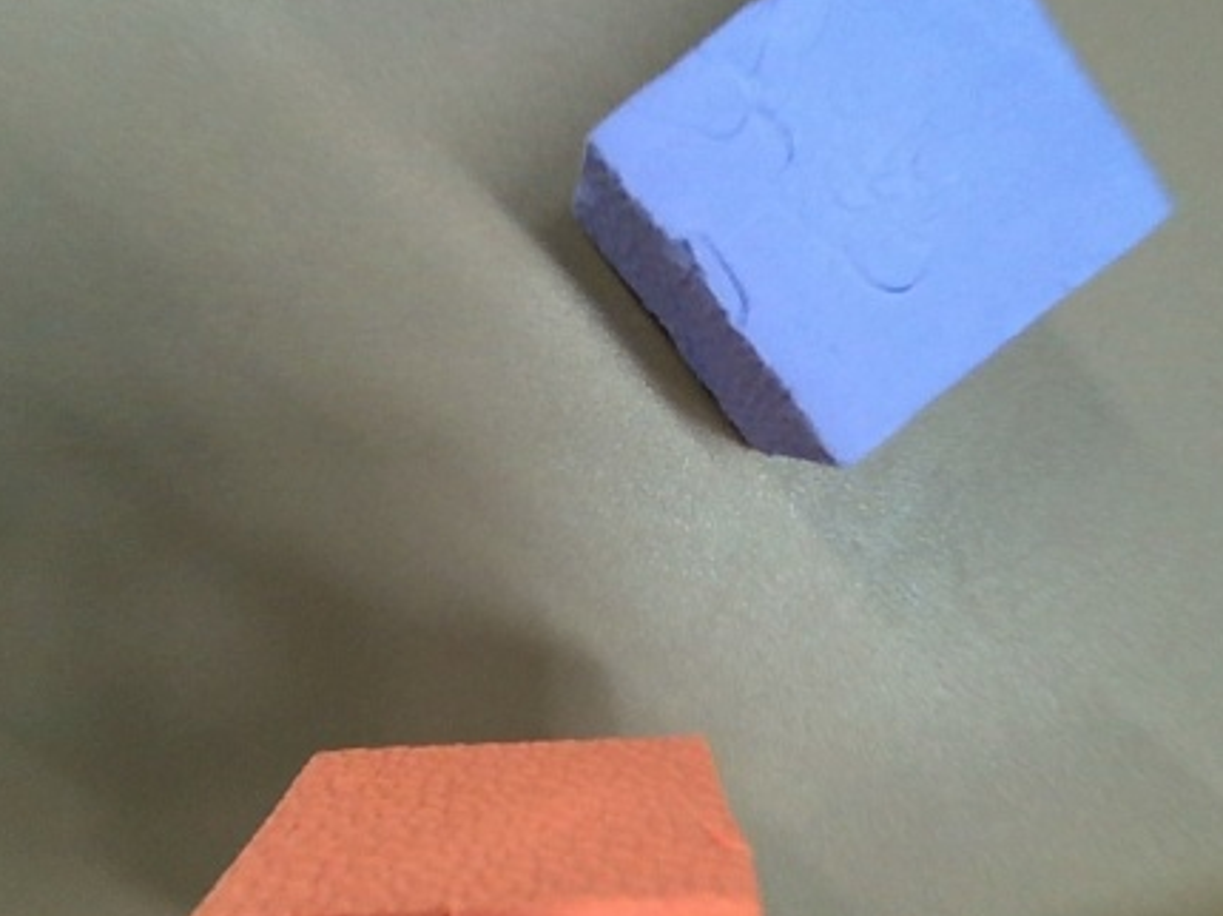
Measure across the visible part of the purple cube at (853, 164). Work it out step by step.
Physical span ≈ 5.7 cm
Edge pixels: (736, 14), (996, 348)
Span in the image = √((996 - 736)² + (348 - 14)²) = 423 px
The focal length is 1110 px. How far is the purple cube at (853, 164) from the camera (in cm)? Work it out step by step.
Depth = focal length · physical span / span in the image = 1110 · 5.7 / 423 = 15.0 cm
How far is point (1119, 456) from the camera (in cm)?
21.1
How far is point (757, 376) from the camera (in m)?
0.159
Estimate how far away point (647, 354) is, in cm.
20.5
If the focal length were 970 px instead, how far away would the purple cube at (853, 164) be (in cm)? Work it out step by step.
Depth = focal length · physical span / span in the image = 970 · 5.7 / 423 = 13.1 cm
